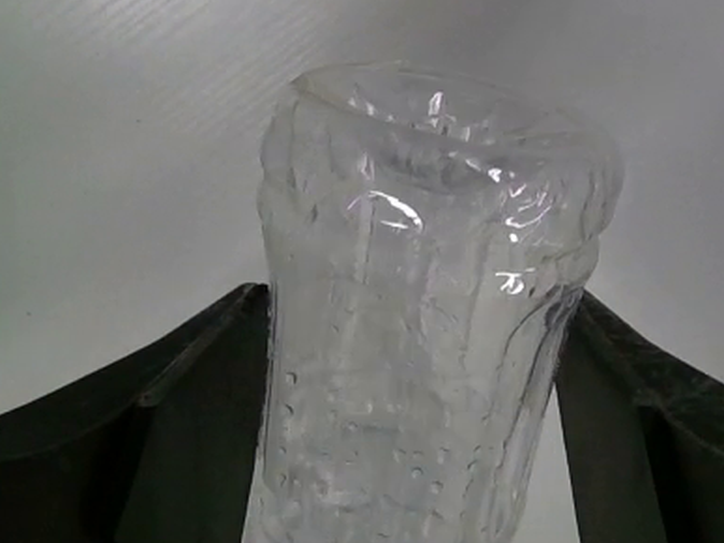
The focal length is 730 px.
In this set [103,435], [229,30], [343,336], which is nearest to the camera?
[103,435]

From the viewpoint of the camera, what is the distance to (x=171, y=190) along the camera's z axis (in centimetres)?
25.3

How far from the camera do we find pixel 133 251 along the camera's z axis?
254 millimetres

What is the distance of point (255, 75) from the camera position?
0.825ft

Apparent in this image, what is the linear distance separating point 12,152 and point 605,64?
0.21m

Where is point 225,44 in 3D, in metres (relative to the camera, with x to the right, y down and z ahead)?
(-0.046, -0.077, 0.248)

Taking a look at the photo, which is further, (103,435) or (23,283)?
(23,283)

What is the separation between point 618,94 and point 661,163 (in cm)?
3.4

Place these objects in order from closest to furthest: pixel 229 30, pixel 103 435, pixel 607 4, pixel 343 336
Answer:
pixel 103 435 → pixel 343 336 → pixel 229 30 → pixel 607 4

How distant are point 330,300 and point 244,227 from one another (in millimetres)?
129

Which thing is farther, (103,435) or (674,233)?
(674,233)

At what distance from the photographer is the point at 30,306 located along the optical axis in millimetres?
251

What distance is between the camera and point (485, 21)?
0.863 feet

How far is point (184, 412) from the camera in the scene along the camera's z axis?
3.45 inches

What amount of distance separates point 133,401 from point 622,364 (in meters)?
0.06

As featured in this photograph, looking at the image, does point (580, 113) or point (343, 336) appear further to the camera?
point (580, 113)

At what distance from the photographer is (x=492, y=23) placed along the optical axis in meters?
0.26

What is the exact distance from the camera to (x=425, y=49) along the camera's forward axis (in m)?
0.26

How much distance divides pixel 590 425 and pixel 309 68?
0.20 meters

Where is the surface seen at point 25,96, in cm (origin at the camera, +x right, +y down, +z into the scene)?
(-10.6, -5.6, 24.0)

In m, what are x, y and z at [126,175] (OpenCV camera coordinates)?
(-0.077, -0.032, 0.249)

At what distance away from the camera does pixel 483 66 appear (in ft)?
0.87

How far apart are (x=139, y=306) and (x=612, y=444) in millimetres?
212
